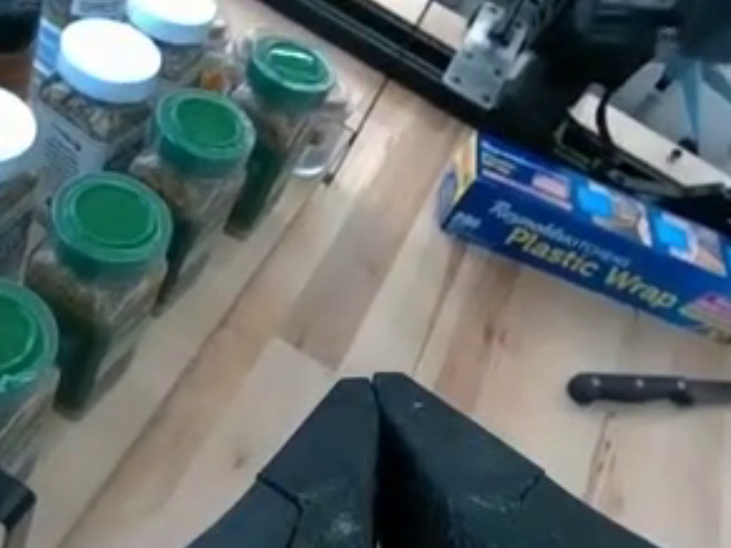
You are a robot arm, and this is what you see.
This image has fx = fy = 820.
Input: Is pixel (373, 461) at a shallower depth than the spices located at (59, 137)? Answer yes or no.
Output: yes
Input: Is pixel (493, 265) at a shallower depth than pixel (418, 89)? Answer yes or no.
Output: yes
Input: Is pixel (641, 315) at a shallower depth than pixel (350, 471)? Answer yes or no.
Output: no
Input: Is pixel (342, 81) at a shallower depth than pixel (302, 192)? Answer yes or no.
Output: no
